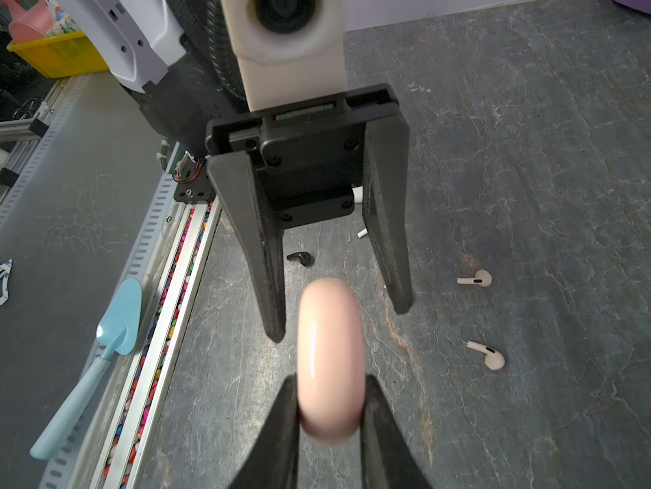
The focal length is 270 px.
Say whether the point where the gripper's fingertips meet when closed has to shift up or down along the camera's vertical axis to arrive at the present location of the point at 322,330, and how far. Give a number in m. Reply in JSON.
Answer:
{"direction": "up", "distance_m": 0.024}

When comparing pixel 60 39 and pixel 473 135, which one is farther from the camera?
pixel 60 39

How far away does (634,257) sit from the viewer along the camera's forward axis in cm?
27.1

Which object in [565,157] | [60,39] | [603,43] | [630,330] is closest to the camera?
[630,330]

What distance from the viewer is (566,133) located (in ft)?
1.09

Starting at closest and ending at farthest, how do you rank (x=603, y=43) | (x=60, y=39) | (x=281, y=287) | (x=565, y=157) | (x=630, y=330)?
(x=281, y=287) < (x=630, y=330) < (x=565, y=157) < (x=603, y=43) < (x=60, y=39)

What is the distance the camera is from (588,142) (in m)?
0.32

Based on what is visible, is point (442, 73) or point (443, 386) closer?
point (443, 386)

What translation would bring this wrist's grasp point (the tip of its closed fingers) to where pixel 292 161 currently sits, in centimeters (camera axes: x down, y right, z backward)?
(-8.7, -1.6, -4.3)

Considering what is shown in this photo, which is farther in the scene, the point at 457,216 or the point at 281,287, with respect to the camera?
the point at 457,216

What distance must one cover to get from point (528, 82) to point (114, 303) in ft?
2.09

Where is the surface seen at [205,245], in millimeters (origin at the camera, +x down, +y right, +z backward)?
(1, -175, -402)

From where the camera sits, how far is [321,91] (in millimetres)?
130

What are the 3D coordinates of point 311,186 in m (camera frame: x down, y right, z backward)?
(-0.032, -0.008, -0.161)

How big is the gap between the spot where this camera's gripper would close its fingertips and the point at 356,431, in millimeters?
27

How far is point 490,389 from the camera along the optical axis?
10.31 inches

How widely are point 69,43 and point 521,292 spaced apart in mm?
936

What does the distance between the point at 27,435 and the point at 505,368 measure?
22.44 inches

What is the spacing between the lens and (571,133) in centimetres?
33.0

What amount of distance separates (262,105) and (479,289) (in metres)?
0.28

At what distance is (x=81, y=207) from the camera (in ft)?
1.61

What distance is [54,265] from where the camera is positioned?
455 mm

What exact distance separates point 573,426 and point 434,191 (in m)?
0.25

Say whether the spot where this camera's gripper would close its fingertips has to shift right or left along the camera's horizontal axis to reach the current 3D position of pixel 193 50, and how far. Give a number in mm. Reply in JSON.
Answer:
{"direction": "left", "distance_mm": 105}

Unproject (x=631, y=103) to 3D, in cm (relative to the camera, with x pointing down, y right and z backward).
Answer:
(-16.1, 37.3, -32.6)

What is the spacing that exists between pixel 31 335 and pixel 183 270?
0.25 meters

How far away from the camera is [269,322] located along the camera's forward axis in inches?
4.49
